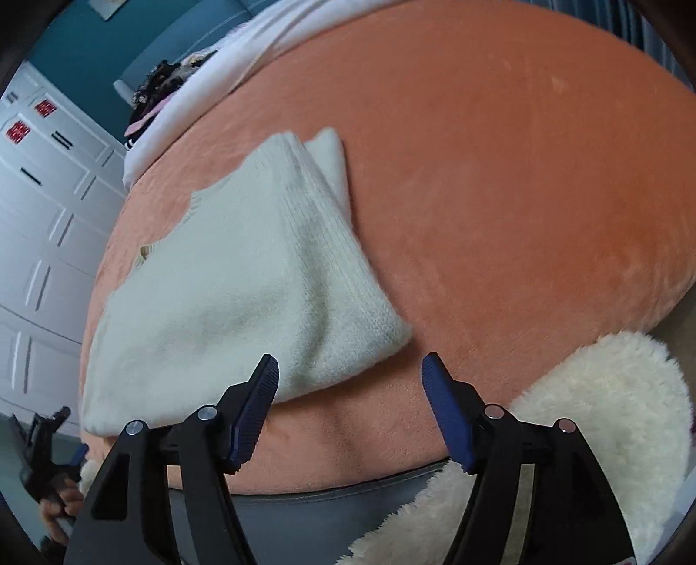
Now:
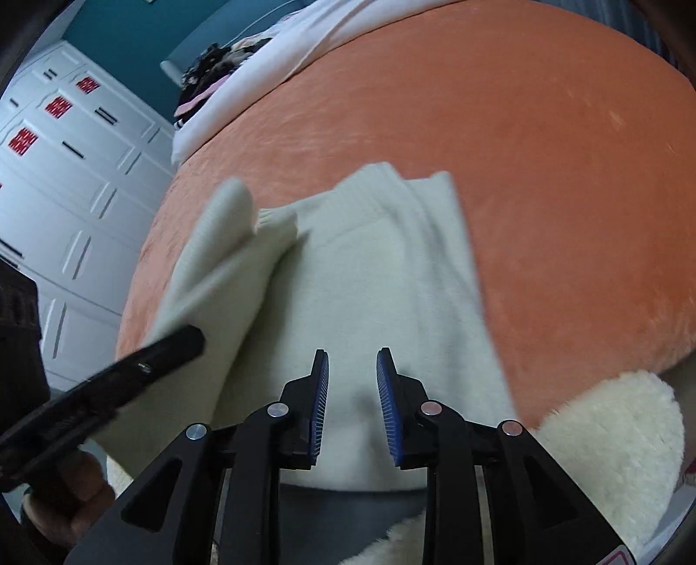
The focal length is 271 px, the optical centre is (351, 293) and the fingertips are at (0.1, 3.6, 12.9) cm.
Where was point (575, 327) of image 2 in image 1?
[533, 289]
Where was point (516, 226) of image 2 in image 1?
[450, 191]
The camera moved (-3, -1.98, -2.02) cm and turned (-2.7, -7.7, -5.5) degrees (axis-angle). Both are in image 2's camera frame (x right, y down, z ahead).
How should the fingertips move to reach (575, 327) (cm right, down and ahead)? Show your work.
Same point in image 1: (533, 289)
Lens distortion: too large to triangulate
Estimated depth ≈ 13.3 cm
Right of the camera ≈ 14.9 cm
Down from the camera ≈ 2.3 cm
From the fingertips = (right, down, depth) - fingertips = (14.9, 2.3, 13.3) - (0.1, 3.6, 12.9) = (14.8, -1.3, 0.4) cm
Between the fingers? no
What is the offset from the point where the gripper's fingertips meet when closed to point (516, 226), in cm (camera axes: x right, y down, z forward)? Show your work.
Same point in image 1: (450, 191)
Lens distortion: significant, but it mostly cancels in the depth
With the camera's turn undone = (450, 191) rotated by (2.7, 7.7, 5.5) degrees = (507, 182)
Disparity in y = 182 - 226 = -44 px
Pixels from centre = 182 - 293 = -111 px
Depth = (focal length · move down - pixels from centre · move ahead) / disparity = (271 · (-1.98) - (-111) · (-2.02)) / (-44) = (-536.58 - 224.22) / (-44) = -760.8 / (-44) = 17.3 cm
Right of the camera ≈ 12.5 cm
Down from the camera ≈ -5.1 cm
From the fingertips = (right, down, depth) - fingertips = (12.5, -5.1, 17.3) - (0.1, 3.6, 12.9) = (12.4, -8.7, 4.4) cm
Between the fingers? no
